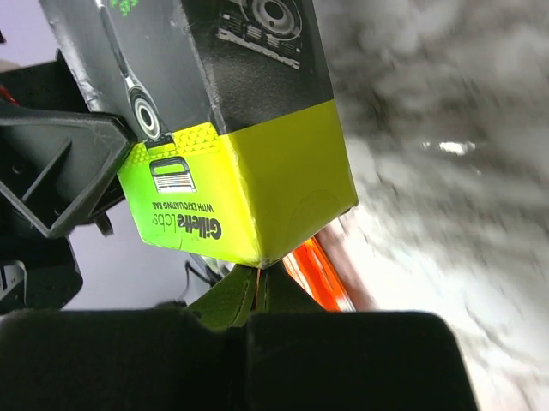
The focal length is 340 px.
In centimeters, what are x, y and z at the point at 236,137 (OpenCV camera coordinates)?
(-1.1, -2.0, 9.5)

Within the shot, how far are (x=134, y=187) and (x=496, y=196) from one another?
6.24 inches

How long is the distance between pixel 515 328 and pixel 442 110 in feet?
0.344

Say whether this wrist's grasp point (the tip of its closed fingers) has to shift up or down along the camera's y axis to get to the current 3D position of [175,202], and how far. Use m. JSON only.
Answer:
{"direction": "up", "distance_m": 0.022}

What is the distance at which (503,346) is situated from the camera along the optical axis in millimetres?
161

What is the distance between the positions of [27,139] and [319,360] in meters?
0.190

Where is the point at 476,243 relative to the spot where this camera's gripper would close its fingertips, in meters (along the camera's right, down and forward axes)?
(0.098, -0.003, 0.005)

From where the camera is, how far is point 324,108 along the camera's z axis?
114 mm

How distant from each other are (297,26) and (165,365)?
10.4 centimetres

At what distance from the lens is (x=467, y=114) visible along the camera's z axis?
0.137 m

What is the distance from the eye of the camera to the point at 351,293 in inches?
10.22

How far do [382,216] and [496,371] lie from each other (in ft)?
0.320

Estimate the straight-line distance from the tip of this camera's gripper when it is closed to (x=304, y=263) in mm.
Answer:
117

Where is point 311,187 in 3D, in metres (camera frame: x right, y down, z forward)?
(0.012, -0.007, 0.113)

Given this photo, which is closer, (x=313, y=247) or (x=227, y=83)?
(x=227, y=83)

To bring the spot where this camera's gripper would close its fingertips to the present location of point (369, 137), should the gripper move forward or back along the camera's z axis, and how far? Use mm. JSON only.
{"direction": "forward", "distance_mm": 39}

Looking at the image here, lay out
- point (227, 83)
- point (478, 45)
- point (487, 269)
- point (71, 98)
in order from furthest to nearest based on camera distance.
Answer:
point (71, 98)
point (487, 269)
point (478, 45)
point (227, 83)

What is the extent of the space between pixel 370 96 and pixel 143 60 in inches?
4.56

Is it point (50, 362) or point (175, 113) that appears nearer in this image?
point (50, 362)

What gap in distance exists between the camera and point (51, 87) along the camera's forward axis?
0.700 ft

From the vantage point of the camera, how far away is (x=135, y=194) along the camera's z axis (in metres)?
0.157

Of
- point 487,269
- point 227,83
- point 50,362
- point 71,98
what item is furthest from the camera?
point 71,98

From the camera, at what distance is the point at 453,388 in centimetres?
2.9

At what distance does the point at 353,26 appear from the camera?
17.0cm

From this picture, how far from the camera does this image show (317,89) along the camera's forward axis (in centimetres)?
11.1

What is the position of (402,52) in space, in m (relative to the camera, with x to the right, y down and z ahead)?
(0.057, -0.070, 0.152)

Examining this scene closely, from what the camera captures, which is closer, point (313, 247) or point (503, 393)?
point (503, 393)
